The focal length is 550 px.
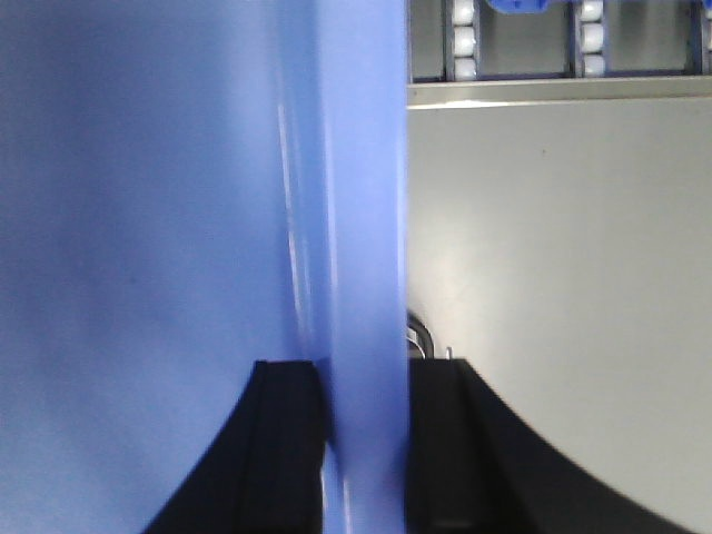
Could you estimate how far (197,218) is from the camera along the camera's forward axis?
0.521 ft

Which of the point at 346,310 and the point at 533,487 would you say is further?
the point at 346,310

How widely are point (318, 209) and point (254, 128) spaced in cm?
5.2

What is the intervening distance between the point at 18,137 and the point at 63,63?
25 millimetres

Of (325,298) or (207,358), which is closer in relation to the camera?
(325,298)

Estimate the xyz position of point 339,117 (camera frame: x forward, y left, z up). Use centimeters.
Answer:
(9.4, 0.3, 2.2)

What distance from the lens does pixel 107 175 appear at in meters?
0.159

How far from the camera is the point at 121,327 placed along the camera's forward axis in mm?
167

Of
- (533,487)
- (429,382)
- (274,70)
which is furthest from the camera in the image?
(274,70)

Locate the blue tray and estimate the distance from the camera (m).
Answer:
(356, 223), 0.097 m

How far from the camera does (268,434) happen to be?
0.275 feet

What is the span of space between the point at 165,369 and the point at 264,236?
5.2 cm

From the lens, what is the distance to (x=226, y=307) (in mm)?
168

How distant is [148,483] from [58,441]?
3.0 cm

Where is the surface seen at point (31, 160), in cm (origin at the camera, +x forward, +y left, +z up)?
(15.8, 9.2, 2.5)

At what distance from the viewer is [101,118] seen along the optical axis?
0.157 m

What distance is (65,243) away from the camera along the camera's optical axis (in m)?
0.163

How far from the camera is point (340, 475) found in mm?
101
